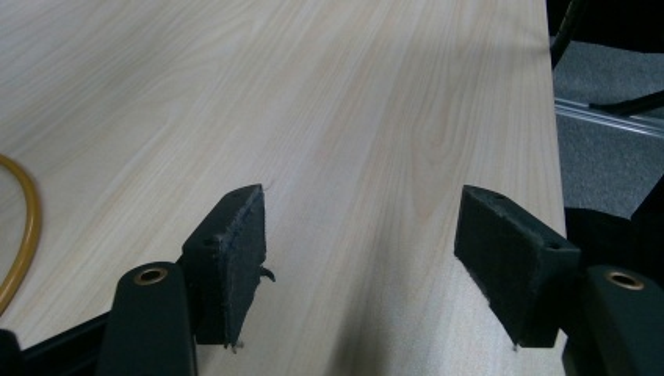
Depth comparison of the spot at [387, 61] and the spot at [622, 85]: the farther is the spot at [622, 85].
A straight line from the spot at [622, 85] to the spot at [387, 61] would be 1.531 m long.
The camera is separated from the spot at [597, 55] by 1.408 m.
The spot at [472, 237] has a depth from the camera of 0.095 m.
